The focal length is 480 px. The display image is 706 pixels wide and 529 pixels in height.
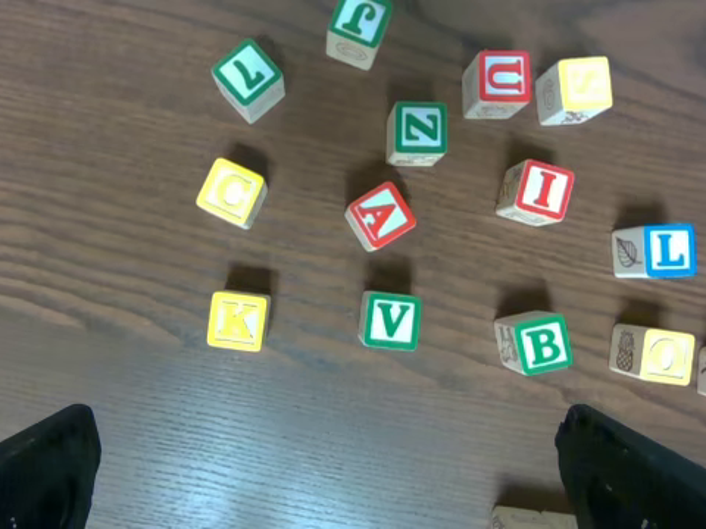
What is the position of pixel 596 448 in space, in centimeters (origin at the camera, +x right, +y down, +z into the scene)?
(4.2, 3.2, 8.6)

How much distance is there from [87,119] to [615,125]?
33.4cm

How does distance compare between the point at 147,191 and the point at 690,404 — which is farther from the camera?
the point at 690,404

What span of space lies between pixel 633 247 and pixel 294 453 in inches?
9.37

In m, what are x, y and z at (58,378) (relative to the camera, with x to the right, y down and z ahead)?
(-0.179, 0.069, 0.277)

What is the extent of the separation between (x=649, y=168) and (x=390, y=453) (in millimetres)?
246

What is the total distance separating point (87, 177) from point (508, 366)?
0.283 m

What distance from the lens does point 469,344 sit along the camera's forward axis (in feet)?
0.993

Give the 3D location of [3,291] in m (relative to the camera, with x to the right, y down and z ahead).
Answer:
(-0.213, 0.017, 0.276)

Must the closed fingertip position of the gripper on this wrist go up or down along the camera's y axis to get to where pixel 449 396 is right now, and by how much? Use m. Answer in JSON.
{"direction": "down", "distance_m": 0.048}

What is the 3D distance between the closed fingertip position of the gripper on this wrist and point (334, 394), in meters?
0.204

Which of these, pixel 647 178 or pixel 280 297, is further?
pixel 647 178

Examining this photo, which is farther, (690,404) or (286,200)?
(690,404)

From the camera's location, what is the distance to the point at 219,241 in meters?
0.289

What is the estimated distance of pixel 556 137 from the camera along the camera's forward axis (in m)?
0.312

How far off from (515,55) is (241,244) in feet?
0.639

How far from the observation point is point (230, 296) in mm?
260

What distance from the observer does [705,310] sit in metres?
0.318

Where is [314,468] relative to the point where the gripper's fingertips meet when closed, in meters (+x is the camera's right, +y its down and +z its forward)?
(-0.017, 0.091, 0.196)

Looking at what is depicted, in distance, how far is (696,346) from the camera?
1.041 ft

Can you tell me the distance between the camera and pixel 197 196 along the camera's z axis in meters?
0.260

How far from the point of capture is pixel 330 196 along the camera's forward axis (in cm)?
29.7

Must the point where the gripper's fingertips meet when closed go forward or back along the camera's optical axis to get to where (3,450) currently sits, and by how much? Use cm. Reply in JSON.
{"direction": "back", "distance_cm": 2.5}

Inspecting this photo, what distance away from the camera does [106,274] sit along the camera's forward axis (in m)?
0.282

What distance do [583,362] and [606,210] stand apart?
0.098 metres
